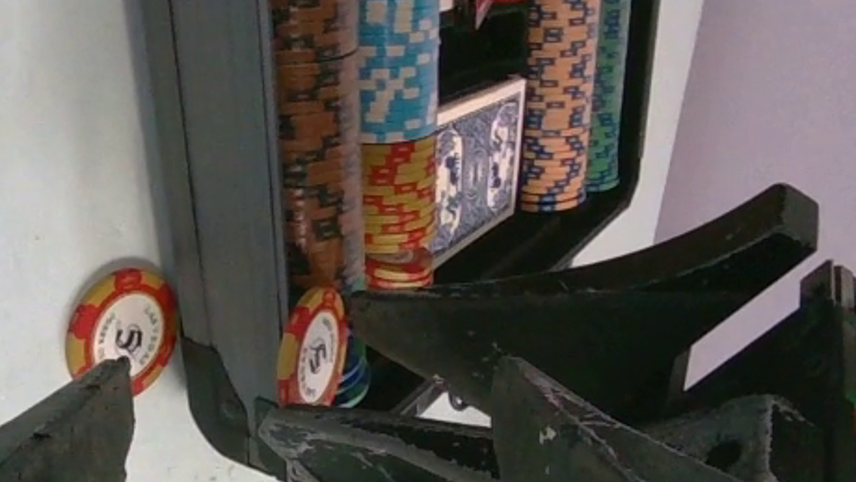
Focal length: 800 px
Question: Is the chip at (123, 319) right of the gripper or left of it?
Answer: Left

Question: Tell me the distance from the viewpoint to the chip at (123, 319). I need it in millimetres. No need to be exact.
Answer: 231 millimeters

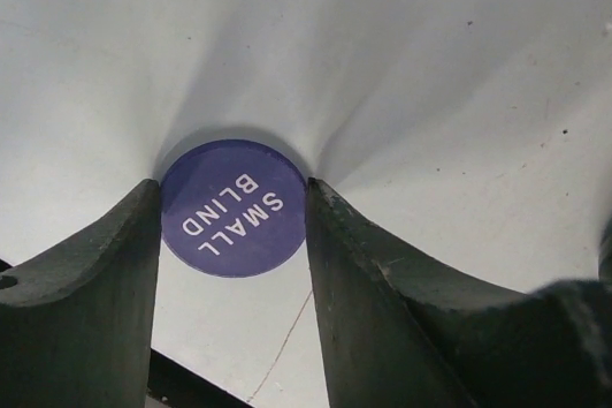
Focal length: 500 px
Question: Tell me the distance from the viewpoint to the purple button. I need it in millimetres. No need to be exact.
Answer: 152 millimeters

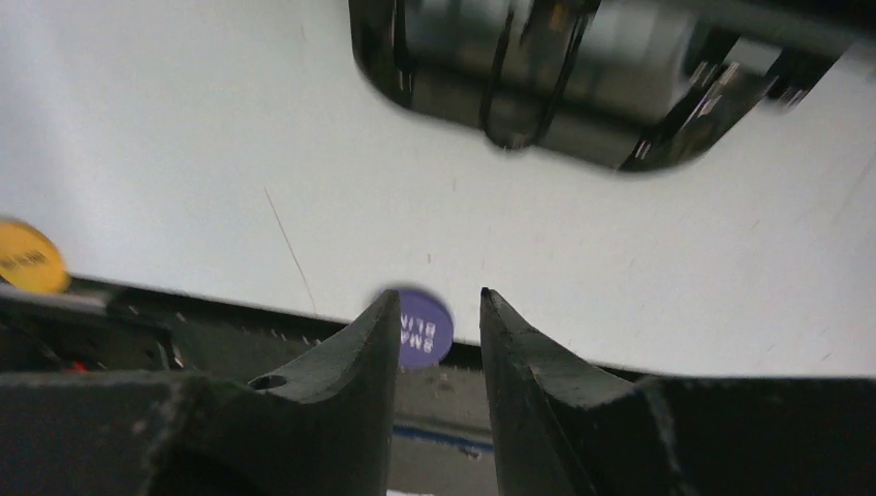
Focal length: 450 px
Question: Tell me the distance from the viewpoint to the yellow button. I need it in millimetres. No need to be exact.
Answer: 262 millimeters

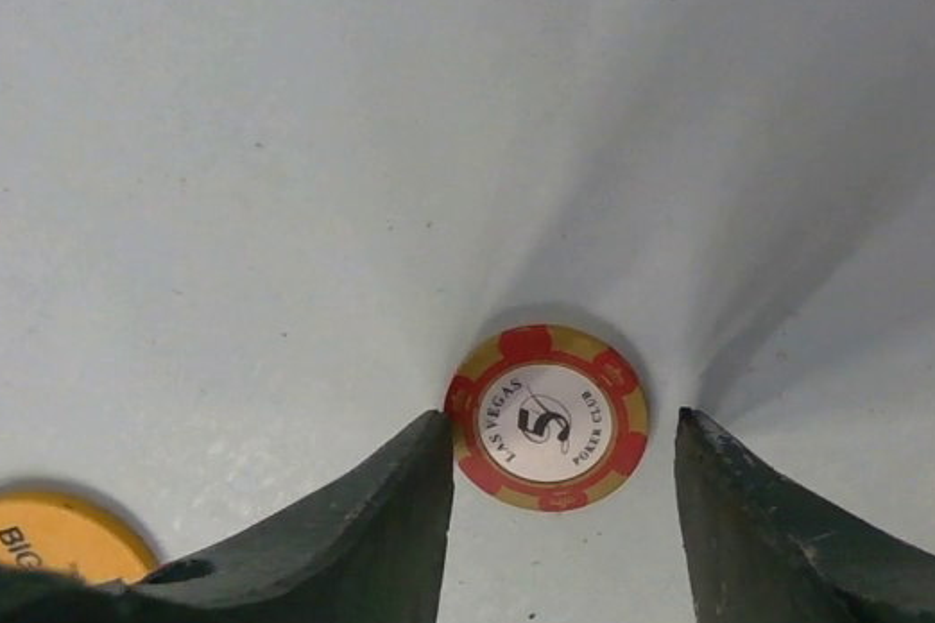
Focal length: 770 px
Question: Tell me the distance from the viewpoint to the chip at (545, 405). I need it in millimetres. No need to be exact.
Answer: 150 millimeters

